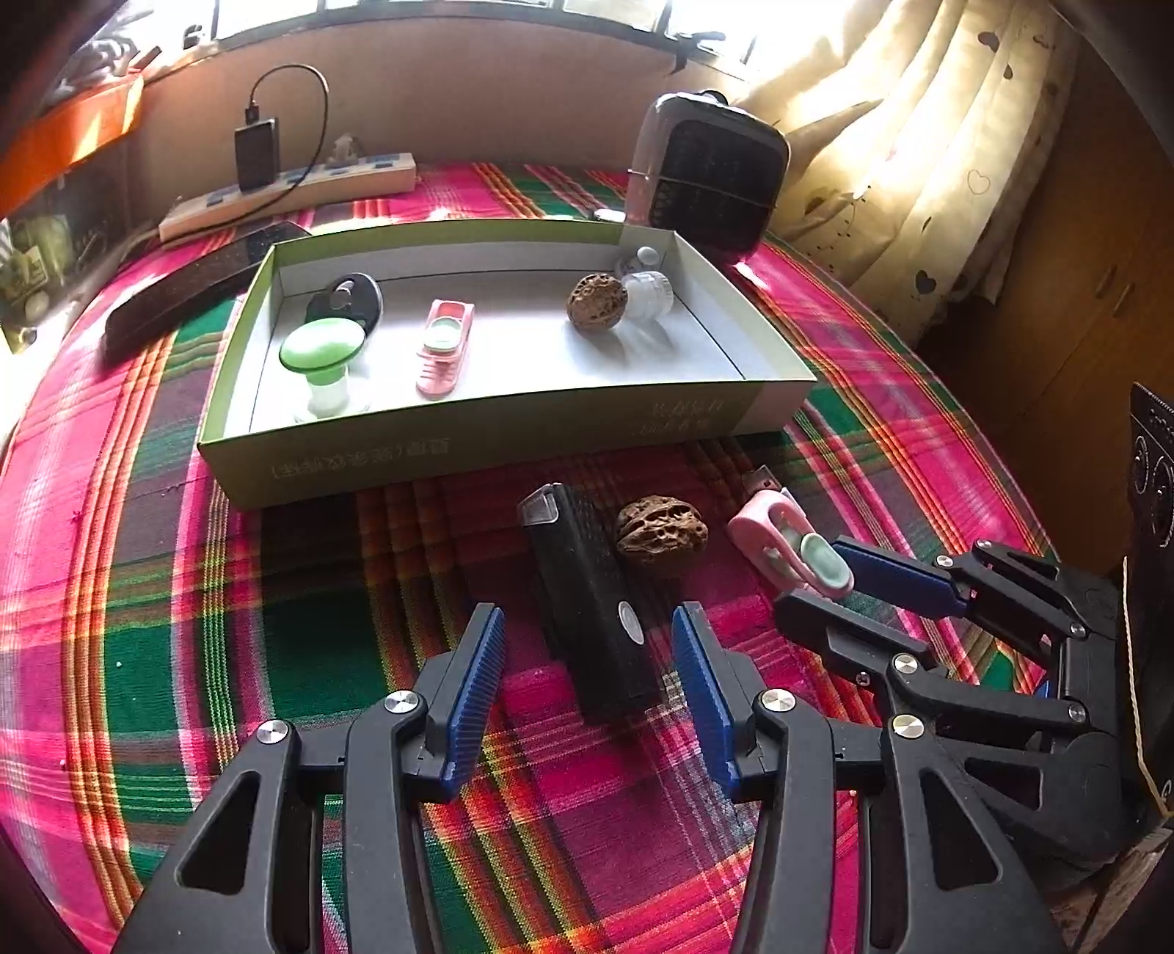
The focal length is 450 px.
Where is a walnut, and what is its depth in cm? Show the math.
Pixel: (661, 530)
Endpoints: (621, 508), (694, 556)
Apparent size = √((694 − 621)² + (556 − 508)²) = 87 px
True size ≈ 2.6 cm
Distance = focal length × true size ÷ apparent size = 450 × 2.6 ÷ 87 = 13.4 cm
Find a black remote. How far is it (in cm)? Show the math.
Pixel: (588, 595)
Endpoints: (544, 485), (623, 718)
Apparent size = √((623 − 544)² + (718 − 485)²) = 246 px
True size ≈ 6.6 cm
Distance = focal length × true size ÷ apparent size = 450 × 6.6 ÷ 246 = 12.1 cm
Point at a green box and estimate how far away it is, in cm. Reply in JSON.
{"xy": [514, 441], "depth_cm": 14.9}
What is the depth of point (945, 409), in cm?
30.7
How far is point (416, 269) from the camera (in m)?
0.214
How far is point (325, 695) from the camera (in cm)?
10.2
